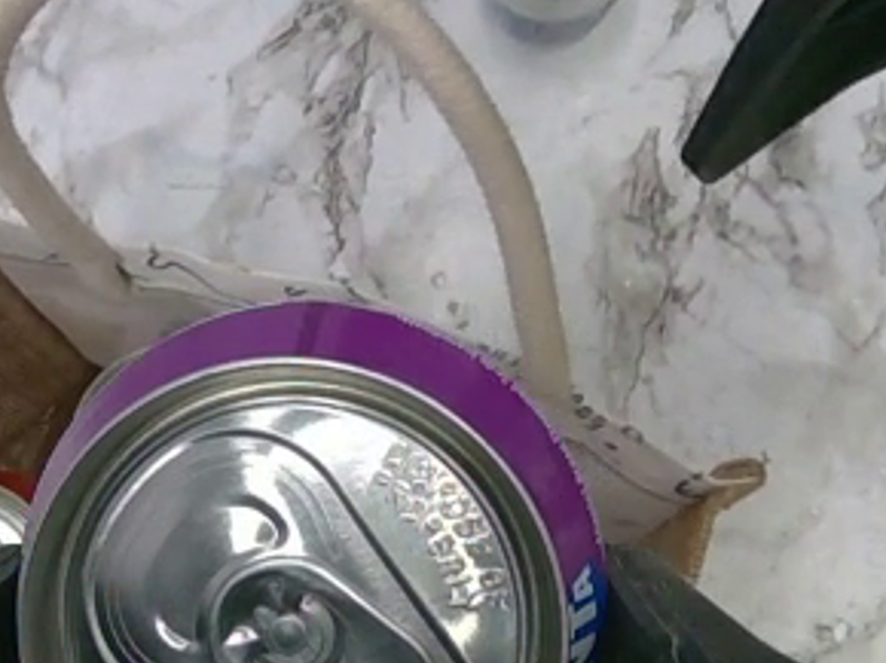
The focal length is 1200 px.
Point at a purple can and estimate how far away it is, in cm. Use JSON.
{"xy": [313, 594], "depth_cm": 11.5}
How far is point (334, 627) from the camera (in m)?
0.115
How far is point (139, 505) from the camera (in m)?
0.116
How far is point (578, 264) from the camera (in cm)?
44.3
